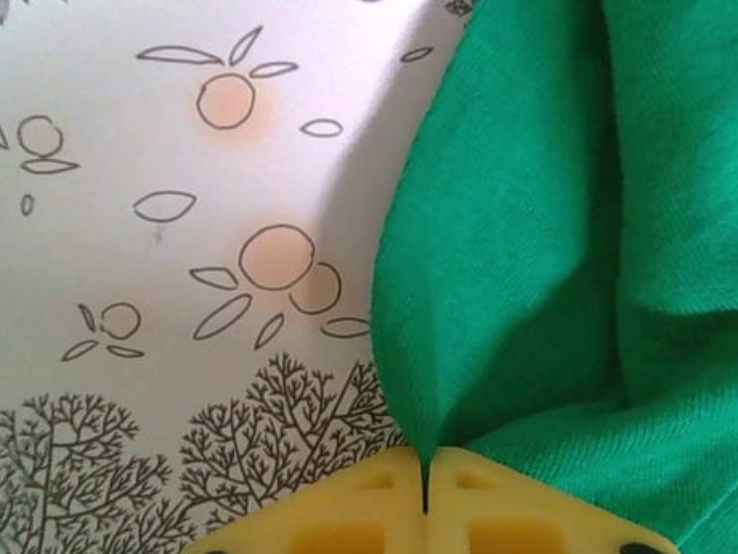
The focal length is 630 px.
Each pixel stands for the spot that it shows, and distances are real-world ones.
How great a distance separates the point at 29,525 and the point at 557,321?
8.5 cm

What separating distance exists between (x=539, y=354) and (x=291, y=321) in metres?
0.04

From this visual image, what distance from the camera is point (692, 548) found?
0.10m

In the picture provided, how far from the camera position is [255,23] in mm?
92

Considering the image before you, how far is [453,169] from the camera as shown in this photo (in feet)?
0.31

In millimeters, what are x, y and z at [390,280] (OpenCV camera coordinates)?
(3, 0, 93)

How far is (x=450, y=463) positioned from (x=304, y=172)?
0.05m

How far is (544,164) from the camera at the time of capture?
96 millimetres

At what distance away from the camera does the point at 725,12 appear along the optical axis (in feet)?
0.28

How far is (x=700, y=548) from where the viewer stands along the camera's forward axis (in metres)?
0.10

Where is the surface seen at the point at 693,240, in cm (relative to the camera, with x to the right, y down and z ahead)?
(4.7, -0.5, 8.8)

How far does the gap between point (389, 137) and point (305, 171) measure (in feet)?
0.04

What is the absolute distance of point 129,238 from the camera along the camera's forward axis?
94 millimetres

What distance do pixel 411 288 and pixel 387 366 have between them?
0.01 m

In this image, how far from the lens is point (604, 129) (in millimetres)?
97

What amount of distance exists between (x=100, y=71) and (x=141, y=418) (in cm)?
5.1

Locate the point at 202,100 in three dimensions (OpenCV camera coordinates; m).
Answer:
(-0.024, -0.026, 0.092)

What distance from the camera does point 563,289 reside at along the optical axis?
0.10 m
